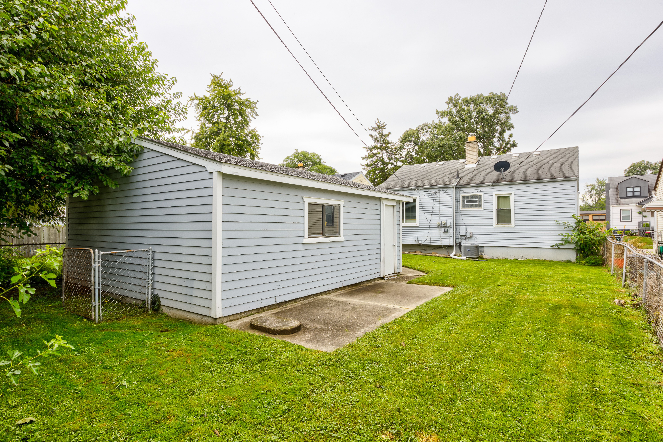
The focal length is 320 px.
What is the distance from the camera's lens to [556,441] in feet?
7.54

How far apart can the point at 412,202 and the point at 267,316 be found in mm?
11808

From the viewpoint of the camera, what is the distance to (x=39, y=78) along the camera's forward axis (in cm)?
458

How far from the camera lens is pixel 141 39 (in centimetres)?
969

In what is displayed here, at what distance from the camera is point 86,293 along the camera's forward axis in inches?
215

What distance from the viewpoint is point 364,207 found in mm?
8430

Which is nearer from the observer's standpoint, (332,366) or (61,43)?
(332,366)

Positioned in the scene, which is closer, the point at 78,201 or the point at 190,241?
the point at 190,241

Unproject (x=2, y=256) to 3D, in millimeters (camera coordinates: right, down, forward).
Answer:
(-9062, 982, 8727)

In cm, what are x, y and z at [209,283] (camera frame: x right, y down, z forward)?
(-189, 97, 491)

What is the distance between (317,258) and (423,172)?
1198 centimetres

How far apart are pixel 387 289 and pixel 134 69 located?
8.93 meters

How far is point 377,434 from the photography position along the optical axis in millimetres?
2395

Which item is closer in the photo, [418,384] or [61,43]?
[418,384]

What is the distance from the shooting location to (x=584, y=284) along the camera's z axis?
7.75 m

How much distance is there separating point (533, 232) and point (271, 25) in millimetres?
12704

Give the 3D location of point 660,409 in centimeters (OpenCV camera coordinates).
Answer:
(276, 158, 265)

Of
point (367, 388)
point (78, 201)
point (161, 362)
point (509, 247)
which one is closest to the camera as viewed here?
point (367, 388)

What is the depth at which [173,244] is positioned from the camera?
5.46 meters

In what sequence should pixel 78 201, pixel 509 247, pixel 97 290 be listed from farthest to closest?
pixel 509 247 > pixel 78 201 > pixel 97 290

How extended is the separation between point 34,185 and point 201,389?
6424 millimetres

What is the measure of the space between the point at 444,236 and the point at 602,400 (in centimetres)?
1256

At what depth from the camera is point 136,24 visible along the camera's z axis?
9375mm
